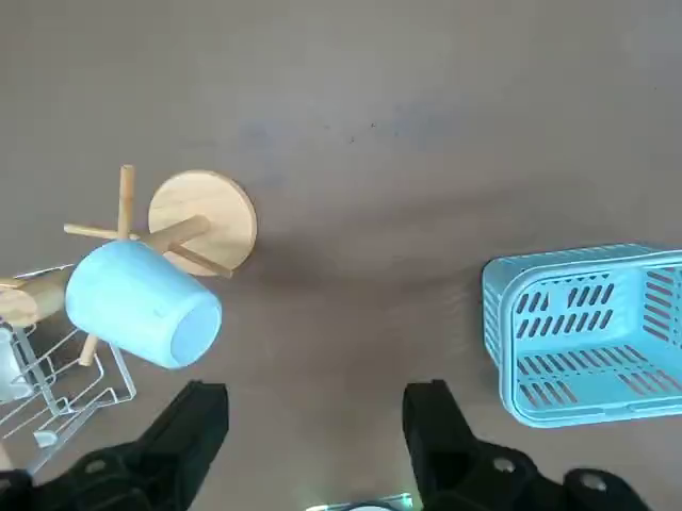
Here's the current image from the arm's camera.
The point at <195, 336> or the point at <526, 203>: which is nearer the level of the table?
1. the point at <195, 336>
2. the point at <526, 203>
2.
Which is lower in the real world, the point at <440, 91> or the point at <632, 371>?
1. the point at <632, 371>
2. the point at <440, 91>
2.
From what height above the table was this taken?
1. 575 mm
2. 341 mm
1.
